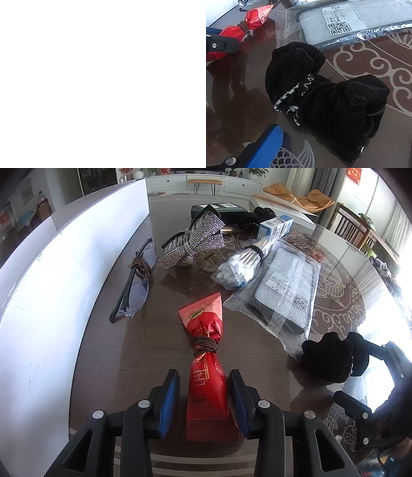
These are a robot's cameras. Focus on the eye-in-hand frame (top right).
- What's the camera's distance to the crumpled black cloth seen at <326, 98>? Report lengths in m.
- 0.10 meters
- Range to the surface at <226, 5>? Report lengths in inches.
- 11 inches
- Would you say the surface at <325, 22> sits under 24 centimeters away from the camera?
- yes
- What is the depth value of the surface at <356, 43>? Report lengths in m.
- 0.16 meters
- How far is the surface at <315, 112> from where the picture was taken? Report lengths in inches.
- 4 inches
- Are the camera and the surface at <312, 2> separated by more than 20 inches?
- no
